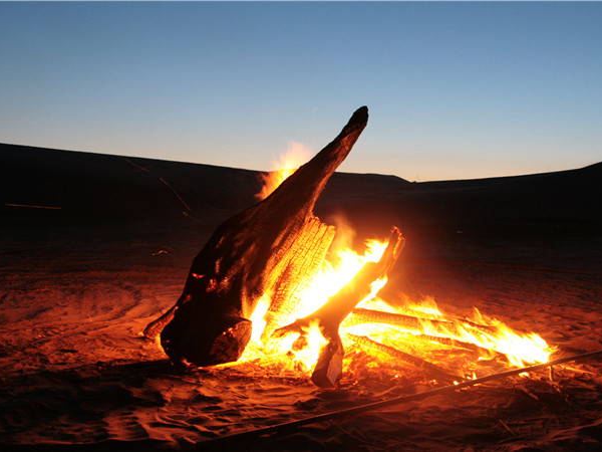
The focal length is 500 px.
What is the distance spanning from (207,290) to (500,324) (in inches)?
127

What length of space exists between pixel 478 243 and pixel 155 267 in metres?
11.1

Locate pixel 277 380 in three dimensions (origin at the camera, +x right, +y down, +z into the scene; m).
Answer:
(-0.20, 1.34, 4.41)

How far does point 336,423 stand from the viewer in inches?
135

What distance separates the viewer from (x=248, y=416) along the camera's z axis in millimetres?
3577

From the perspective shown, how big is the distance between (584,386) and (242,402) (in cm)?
287

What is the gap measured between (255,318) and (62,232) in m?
15.0

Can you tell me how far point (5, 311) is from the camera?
21.8 ft

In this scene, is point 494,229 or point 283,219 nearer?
point 283,219

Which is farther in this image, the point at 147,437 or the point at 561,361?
the point at 561,361

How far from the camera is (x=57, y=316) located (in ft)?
21.3

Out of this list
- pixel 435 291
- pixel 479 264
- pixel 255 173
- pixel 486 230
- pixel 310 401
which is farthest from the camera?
pixel 255 173

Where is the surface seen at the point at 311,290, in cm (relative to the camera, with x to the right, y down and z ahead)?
(12, 69, 539)

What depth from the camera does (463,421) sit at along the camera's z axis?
3504mm

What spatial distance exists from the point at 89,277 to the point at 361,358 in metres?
6.48

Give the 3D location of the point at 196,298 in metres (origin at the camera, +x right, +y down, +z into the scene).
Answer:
(-0.92, 0.64, 4.50)

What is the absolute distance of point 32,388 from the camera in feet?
13.2

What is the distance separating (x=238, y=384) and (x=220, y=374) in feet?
1.00

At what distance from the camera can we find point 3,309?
22.2 ft

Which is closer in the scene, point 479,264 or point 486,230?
point 479,264

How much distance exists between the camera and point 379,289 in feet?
19.8

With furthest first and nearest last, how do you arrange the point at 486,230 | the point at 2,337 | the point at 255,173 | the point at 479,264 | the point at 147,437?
the point at 255,173
the point at 486,230
the point at 479,264
the point at 2,337
the point at 147,437

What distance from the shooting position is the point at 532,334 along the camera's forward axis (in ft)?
17.2
